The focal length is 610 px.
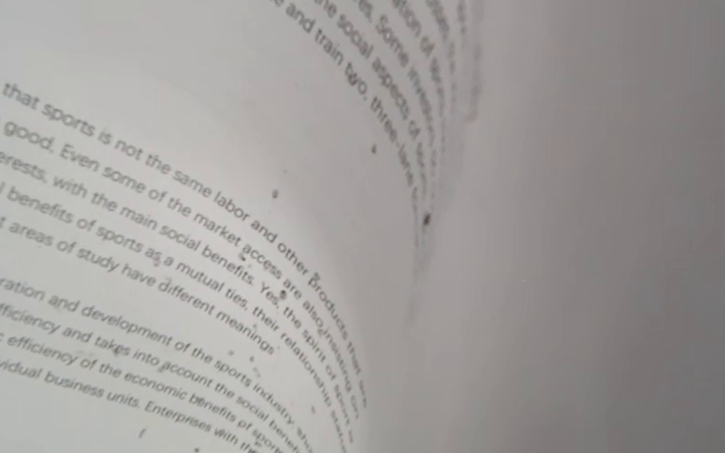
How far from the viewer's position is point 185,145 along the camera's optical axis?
127 mm

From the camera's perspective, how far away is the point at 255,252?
0.477ft

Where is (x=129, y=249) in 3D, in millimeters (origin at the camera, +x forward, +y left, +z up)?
(135, 51, -5)

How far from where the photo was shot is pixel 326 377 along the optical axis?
16.9 cm

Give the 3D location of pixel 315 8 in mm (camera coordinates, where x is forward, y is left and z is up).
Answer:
(121, 9, 41)

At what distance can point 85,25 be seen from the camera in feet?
0.364

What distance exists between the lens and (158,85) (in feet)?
0.394

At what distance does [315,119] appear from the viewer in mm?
133

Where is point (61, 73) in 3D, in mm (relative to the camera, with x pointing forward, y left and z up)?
(113, 56, 27)

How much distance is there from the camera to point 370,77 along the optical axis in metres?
0.132

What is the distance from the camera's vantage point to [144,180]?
0.128 metres

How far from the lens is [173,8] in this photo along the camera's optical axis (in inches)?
4.50
